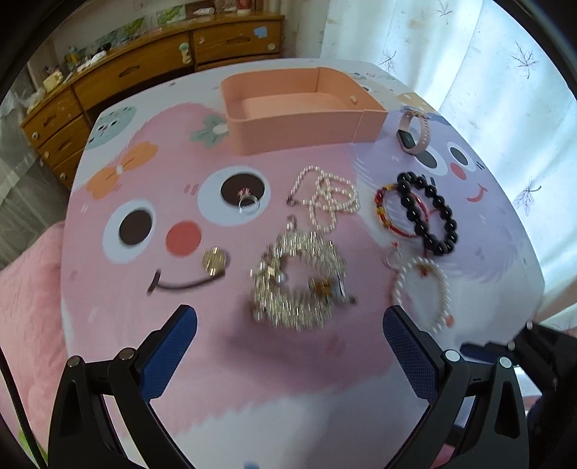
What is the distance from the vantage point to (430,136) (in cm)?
20.2

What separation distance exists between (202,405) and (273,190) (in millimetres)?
192

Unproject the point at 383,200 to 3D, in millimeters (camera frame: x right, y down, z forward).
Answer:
(94, -43, 199)

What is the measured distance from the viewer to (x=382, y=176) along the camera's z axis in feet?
0.721

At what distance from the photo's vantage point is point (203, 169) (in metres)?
0.208

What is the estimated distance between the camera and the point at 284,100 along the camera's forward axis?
0.876 feet

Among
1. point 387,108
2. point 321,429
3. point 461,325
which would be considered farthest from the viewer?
point 387,108

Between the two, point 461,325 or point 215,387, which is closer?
point 215,387

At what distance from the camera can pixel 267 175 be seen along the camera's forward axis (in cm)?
20.8

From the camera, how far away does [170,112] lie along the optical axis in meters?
0.254

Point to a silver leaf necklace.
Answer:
(299,278)

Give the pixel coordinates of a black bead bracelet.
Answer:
(429, 213)

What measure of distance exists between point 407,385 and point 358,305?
0.085m

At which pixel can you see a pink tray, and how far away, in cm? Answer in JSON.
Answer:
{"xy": [299, 134], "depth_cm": 20.9}

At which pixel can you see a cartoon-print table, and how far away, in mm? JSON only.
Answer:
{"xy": [108, 296], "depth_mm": 148}

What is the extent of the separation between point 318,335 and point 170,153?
24.3 centimetres

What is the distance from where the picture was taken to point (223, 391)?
130mm

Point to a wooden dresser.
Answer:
(152,72)

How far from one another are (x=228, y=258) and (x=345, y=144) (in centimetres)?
18.4

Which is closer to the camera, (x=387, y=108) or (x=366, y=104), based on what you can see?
(x=366, y=104)

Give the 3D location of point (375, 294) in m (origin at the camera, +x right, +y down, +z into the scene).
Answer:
(0.072, 0.040, 0.167)

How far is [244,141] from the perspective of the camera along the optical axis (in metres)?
0.199
